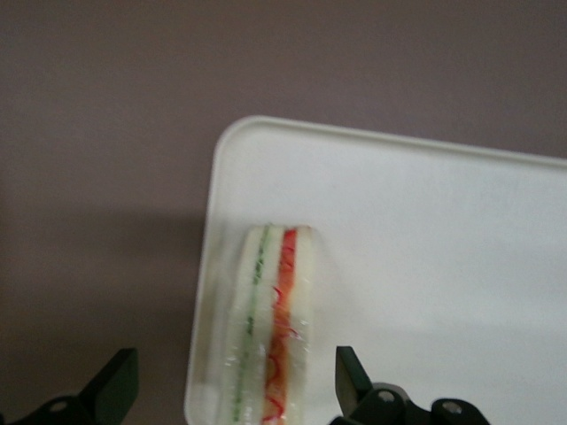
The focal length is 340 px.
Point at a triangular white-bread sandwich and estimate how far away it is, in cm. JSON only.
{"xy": [262, 390], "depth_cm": 19.2}
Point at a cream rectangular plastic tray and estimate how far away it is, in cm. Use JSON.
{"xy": [439, 279], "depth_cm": 27.5}
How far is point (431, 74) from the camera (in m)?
0.27
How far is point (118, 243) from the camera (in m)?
0.28
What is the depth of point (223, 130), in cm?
27.4
